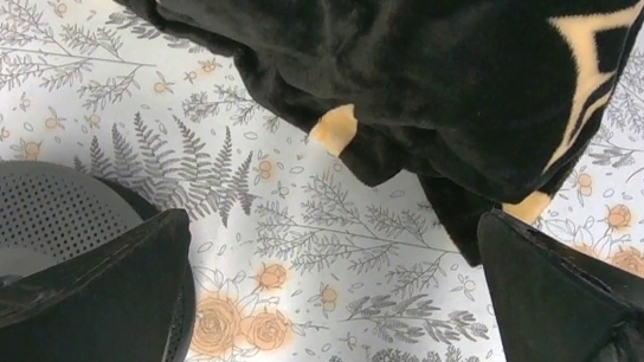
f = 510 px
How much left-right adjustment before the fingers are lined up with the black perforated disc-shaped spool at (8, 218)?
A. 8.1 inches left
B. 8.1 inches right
A. 8.1 inches left
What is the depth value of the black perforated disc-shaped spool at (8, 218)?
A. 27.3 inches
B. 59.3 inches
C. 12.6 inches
C. 12.6 inches
